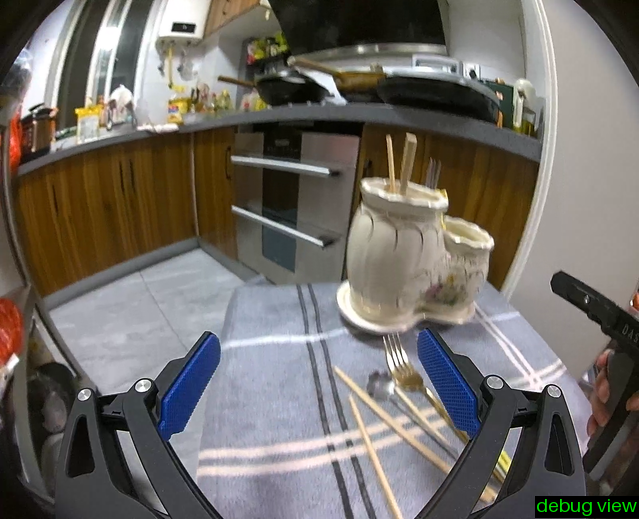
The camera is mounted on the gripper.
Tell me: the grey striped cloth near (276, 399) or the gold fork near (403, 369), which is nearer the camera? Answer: grey striped cloth
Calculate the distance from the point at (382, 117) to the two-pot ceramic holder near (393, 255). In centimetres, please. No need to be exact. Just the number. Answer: 44
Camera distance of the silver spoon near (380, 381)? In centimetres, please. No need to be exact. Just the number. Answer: 20
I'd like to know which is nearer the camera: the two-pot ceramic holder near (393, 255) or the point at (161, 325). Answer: two-pot ceramic holder near (393, 255)
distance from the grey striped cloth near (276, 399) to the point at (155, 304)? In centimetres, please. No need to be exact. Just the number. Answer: 107
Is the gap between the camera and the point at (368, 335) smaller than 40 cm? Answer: yes
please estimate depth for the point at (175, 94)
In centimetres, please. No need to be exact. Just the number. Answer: 121
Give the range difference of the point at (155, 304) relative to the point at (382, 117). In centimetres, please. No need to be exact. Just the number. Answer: 48
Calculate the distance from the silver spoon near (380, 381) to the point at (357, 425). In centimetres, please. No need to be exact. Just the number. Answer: 5
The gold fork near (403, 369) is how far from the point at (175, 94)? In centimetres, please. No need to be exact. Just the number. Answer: 199
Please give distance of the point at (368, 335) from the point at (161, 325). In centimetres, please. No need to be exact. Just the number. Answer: 94
